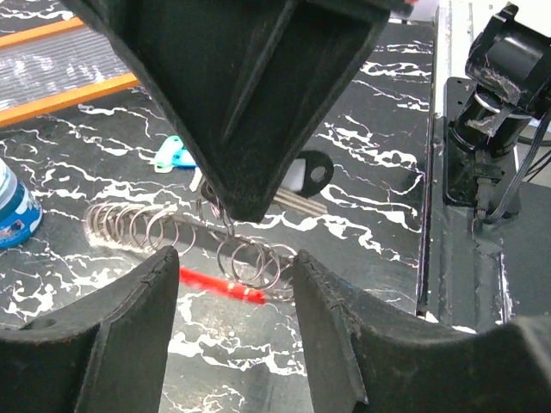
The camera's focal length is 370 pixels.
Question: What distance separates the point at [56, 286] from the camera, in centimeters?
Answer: 32.2

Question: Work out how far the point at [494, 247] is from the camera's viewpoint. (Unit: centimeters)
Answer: 36.7

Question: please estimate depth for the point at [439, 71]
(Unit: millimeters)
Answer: 508

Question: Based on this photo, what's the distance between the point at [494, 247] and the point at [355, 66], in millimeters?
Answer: 337

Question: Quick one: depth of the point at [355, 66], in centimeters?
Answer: 9.5

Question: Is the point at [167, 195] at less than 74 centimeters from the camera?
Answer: yes

